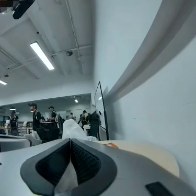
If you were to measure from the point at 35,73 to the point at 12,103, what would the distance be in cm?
226.8

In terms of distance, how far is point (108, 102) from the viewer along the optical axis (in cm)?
212.5

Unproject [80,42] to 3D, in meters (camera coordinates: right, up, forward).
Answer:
(-0.417, 1.598, 1.967)

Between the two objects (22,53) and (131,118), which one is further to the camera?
(22,53)

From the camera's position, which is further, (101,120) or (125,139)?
(101,120)

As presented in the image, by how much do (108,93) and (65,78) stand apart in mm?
2623

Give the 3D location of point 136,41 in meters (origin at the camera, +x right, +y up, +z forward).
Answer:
(0.314, 0.415, 0.536)

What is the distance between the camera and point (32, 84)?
307.0 centimetres

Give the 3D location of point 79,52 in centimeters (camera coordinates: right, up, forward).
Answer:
(-50.2, 139.2, 216.7)

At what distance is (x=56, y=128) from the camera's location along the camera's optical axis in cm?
141.3

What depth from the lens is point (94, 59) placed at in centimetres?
227.1

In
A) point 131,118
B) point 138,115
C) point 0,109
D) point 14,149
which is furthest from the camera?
point 0,109

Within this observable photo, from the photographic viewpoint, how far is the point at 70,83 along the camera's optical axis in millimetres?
3396

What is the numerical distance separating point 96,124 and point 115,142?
98.4 cm

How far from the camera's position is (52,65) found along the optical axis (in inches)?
84.21

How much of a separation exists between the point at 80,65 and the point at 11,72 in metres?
3.367

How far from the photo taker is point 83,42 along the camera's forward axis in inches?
78.60

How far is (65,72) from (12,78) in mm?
3106

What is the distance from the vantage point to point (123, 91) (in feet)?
4.226

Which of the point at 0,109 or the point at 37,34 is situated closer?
the point at 37,34

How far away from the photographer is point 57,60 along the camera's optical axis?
243.2 centimetres

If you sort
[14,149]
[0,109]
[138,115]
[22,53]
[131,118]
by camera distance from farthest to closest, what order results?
1. [0,109]
2. [22,53]
3. [131,118]
4. [138,115]
5. [14,149]

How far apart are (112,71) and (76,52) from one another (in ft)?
6.246
